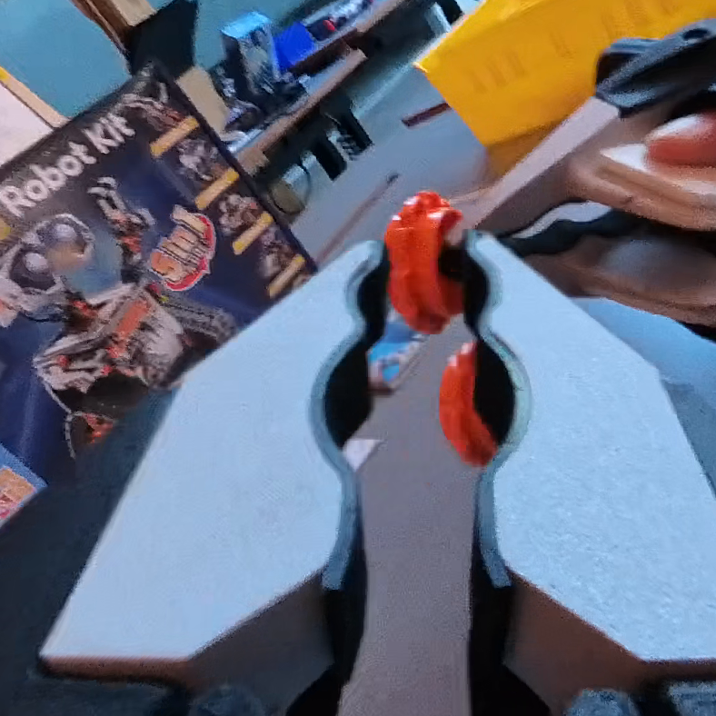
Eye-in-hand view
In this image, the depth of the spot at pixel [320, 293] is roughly 12 centimetres.
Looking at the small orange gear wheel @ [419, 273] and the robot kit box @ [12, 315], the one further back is the robot kit box.
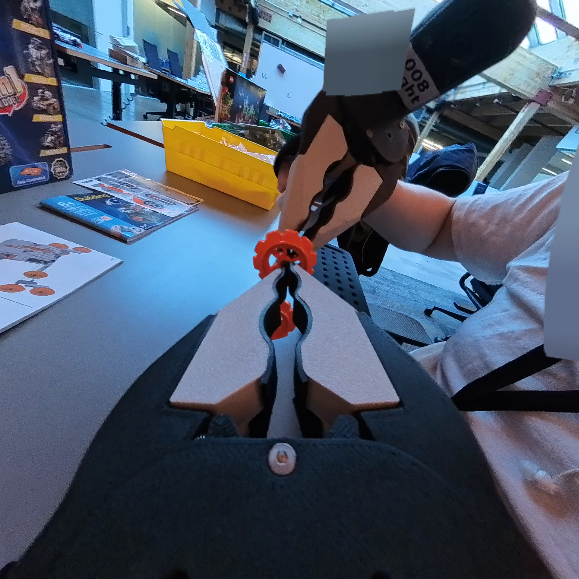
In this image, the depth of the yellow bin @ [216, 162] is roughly 55 centimetres.
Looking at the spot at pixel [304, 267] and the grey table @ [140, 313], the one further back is the grey table @ [140, 313].
